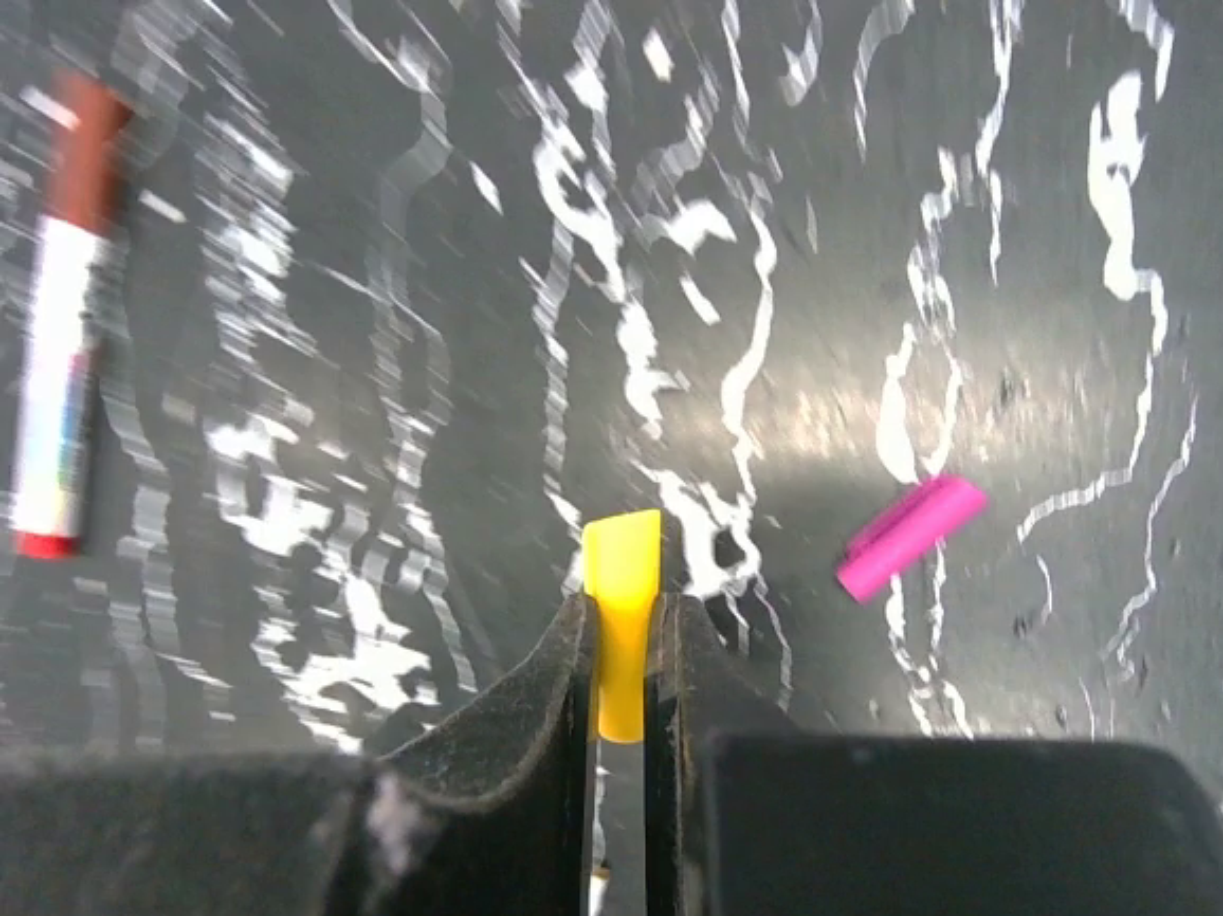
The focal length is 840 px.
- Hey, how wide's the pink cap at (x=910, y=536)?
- 1.6 centimeters.
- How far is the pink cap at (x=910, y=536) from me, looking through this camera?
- 21.4 centimeters.
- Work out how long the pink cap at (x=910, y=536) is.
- 4.2 centimeters.
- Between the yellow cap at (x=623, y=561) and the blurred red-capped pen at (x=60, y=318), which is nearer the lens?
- The yellow cap.
